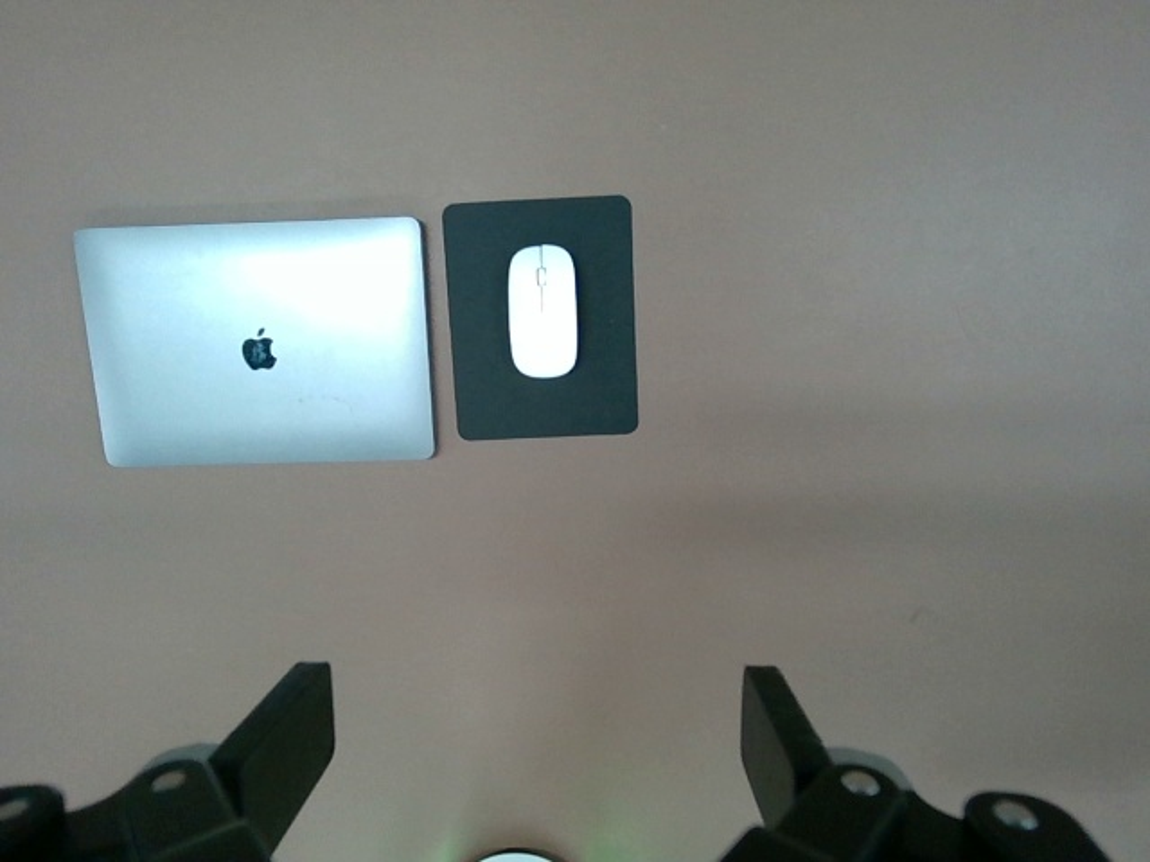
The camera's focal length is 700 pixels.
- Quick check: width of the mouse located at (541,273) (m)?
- Roughly 0.057 m.
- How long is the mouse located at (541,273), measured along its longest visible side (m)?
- Roughly 0.113 m.
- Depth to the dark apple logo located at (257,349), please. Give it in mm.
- Roughly 617 mm.
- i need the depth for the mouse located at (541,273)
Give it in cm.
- Roughly 59.1 cm.
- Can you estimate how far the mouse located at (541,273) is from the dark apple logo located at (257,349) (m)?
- Roughly 0.262 m.
